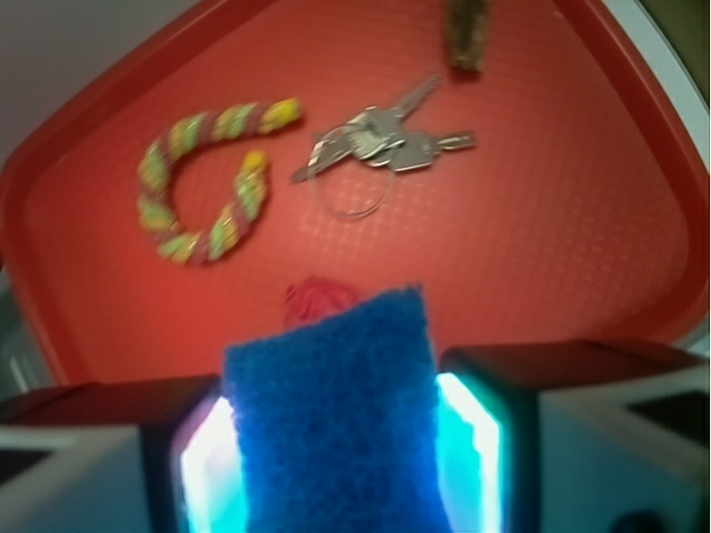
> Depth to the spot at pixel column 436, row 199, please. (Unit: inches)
~8.1 in
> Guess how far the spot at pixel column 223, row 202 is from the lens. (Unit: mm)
~224 mm
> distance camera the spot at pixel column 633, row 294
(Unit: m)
~0.192 m
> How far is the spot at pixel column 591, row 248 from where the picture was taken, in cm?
~19.4 cm
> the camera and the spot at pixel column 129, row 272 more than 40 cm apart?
No
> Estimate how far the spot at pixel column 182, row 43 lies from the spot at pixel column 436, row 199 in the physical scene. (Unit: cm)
~18.4 cm
